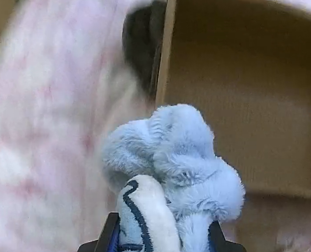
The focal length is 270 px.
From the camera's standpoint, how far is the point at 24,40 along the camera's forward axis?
37.2 centimetres

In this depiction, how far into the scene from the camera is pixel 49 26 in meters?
0.376

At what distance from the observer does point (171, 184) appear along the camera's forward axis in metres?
0.112

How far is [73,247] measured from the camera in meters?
0.223

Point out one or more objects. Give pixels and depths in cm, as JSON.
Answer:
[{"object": "light-blue plush toy", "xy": [178, 166], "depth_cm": 11.2}, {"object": "open cardboard box", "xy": [275, 96], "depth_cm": 32.0}]

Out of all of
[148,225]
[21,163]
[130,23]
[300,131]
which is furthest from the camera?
[130,23]

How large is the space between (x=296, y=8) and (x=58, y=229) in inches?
12.56

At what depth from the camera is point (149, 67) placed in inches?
13.64

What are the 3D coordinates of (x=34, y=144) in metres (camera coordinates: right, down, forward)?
(-0.135, 0.019, 0.282)

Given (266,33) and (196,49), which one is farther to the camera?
(196,49)

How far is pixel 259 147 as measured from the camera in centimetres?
30.1

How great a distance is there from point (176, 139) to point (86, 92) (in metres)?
0.236

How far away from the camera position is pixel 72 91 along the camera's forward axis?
0.320 m

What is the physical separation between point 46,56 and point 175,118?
11.30 inches

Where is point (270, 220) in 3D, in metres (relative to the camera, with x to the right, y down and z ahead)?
(0.120, 0.097, 0.254)

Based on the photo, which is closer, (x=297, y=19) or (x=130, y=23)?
(x=297, y=19)

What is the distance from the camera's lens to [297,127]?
0.312 m

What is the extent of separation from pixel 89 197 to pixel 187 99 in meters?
0.154
